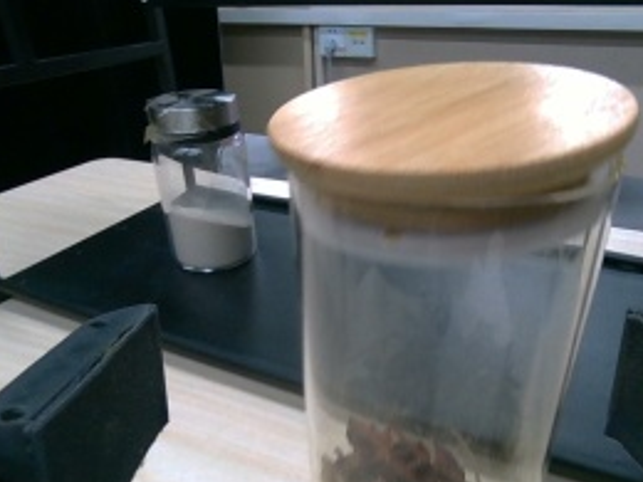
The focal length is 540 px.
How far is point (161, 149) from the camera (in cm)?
32.4
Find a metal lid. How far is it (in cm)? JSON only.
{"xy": [189, 114], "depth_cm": 31.0}
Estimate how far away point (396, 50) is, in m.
1.54
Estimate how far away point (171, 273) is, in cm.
36.5
